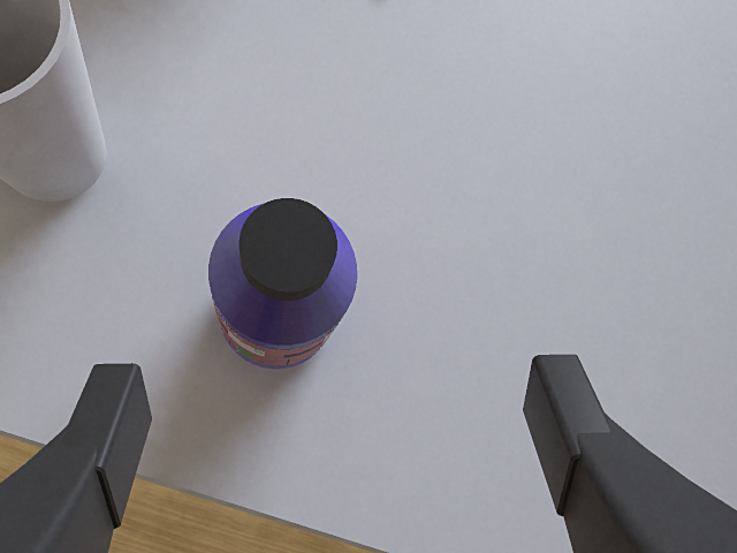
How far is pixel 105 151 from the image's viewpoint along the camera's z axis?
31.1cm

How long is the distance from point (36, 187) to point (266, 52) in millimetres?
130

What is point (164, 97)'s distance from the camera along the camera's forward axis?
0.33 meters

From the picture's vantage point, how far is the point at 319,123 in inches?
13.25

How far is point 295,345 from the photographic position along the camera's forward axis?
0.770 feet

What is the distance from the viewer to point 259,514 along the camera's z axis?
0.29 metres

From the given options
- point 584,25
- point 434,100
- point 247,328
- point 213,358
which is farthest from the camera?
point 584,25

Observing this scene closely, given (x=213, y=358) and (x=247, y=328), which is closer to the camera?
(x=247, y=328)

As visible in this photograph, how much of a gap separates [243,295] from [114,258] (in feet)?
0.37

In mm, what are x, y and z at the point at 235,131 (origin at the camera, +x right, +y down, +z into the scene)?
(-65, -70, 328)

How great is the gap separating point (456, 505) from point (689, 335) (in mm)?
146

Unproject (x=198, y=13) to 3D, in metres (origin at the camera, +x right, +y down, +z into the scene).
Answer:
(-0.086, -0.133, 0.340)

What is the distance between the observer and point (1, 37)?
263 millimetres

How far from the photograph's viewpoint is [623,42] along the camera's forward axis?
37.8 cm

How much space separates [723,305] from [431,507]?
0.599 feet

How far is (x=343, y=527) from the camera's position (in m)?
0.29

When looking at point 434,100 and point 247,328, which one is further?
point 434,100

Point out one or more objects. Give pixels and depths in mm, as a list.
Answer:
- bottle [281, 281]: 203 mm
